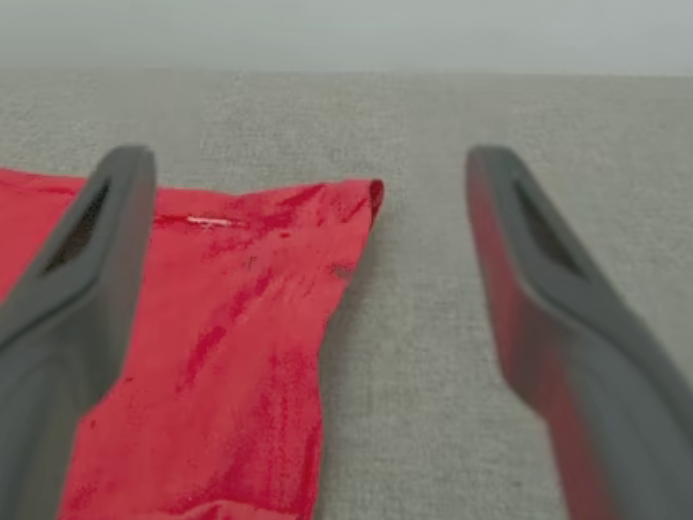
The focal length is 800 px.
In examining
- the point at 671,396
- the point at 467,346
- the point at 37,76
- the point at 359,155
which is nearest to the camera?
the point at 671,396

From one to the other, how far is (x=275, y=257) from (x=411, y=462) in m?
0.093

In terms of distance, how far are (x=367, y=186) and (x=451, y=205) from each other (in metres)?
0.048

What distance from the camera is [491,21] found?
0.617 meters

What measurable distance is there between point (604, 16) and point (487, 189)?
0.571 meters

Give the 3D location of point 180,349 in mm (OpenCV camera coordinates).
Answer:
(-59, 31, 287)

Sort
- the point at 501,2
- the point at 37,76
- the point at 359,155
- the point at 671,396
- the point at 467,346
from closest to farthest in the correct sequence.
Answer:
1. the point at 671,396
2. the point at 467,346
3. the point at 359,155
4. the point at 37,76
5. the point at 501,2

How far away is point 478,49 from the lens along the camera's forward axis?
63.4cm

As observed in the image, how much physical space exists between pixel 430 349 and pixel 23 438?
0.234m

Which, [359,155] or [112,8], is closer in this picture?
[359,155]

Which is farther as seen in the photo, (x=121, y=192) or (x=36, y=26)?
(x=36, y=26)

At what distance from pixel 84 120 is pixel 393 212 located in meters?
0.185

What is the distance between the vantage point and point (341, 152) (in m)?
0.389

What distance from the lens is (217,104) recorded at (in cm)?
43.4

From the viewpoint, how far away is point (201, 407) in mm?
268

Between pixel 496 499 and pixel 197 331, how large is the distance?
0.114m

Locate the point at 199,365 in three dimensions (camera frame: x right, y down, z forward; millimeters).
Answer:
(-51, 36, 283)

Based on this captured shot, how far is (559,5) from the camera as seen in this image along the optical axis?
60.3cm

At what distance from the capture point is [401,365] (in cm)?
29.1

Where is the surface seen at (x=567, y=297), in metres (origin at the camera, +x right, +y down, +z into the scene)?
(0.022, 0.004, 0.083)

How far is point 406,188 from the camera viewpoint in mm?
367

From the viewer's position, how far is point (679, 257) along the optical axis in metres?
0.335

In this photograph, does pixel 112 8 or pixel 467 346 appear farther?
pixel 112 8
